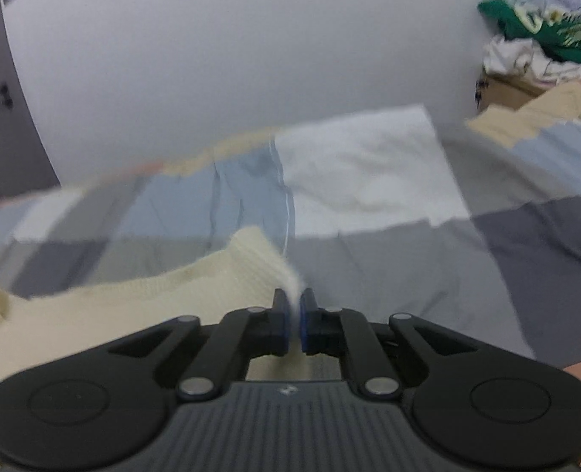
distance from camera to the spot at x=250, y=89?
91.2 centimeters
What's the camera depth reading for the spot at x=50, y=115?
93.7 centimeters
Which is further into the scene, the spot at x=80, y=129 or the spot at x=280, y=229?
The spot at x=80, y=129
